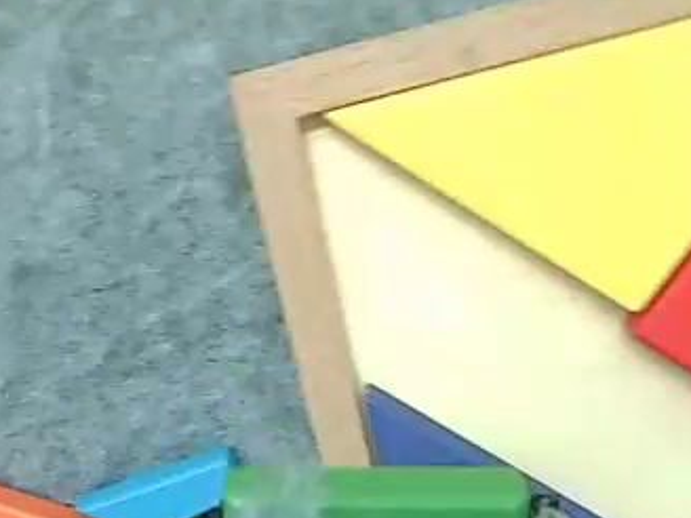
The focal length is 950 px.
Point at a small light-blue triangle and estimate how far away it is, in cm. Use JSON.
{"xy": [148, 504], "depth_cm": 19.7}
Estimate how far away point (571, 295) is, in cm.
18.4
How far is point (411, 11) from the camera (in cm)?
17.0
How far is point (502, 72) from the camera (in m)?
0.16
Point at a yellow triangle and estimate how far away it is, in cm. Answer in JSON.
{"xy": [605, 150], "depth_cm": 16.7}
